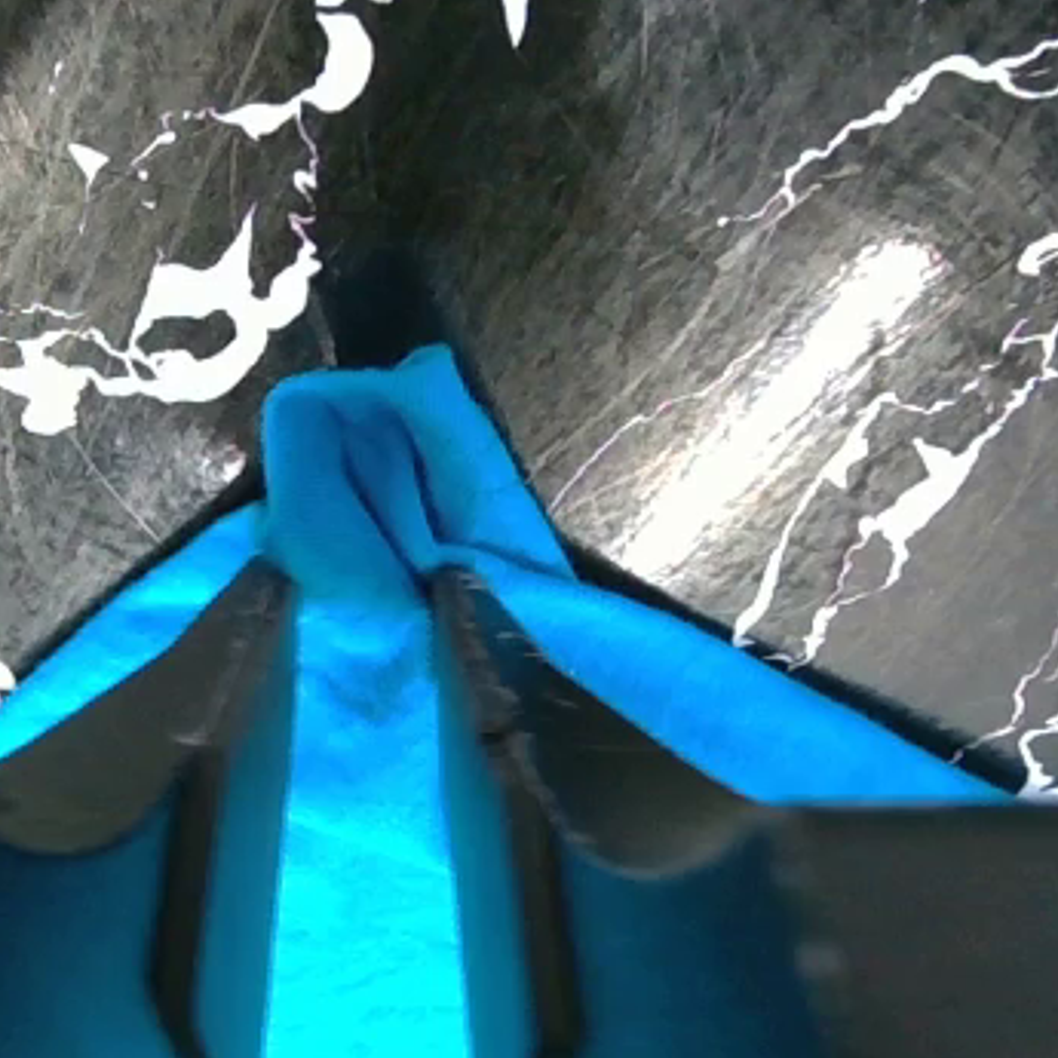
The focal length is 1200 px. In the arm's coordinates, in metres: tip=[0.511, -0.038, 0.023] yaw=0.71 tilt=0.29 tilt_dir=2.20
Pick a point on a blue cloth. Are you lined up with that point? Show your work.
Blue cloth: pixel (394, 479)
Going straight down, the gripper lands at: (366, 592)
Gap right in the image ≈ 0.003 m
Gap up in the image ≈ 0.014 m
Image right, in the arm's axes = (cos(yaw), sin(yaw)) = (cos(0.71), sin(0.71)) = (0.758, 0.652)
Image up, in the arm's axes = (-sin(yaw), cos(yaw)) = (-0.652, 0.758)
Move = gap right × image right + gap up × image up = 0.003 × (0.758, 0.652) + 0.014 × (-0.652, 0.758) = (-0.007, 0.013) m
Target = tip + move = (0.511, -0.038) + (-0.007, 0.013) = (0.504, -0.025) m
Length of the move = √((-0.007)² + 0.013²) = 0.015 m
Lined up (within 0.02 m)? 0.015 < 0.02, so yes
